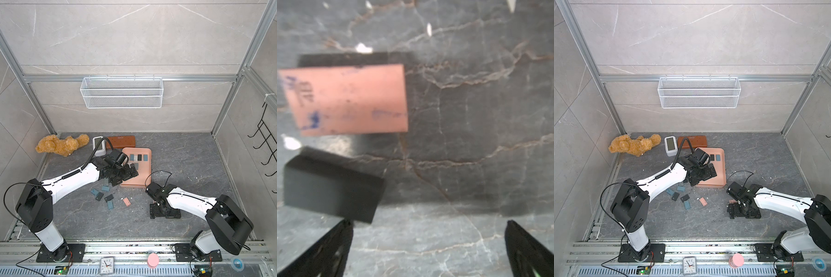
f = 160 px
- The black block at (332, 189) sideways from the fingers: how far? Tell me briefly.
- 50 mm to the left.
